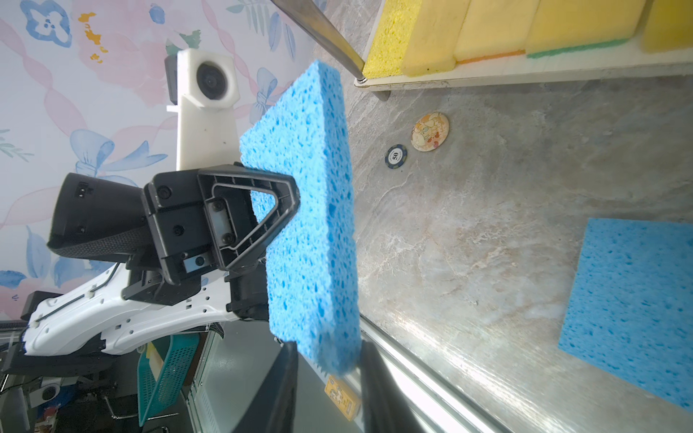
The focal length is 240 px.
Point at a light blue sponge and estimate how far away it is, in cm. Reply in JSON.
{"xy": [297, 141], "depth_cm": 11.5}
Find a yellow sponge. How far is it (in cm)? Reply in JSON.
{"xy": [402, 24], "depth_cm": 35.0}
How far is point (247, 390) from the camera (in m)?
0.57
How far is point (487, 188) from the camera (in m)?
0.31
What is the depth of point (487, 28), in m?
0.26
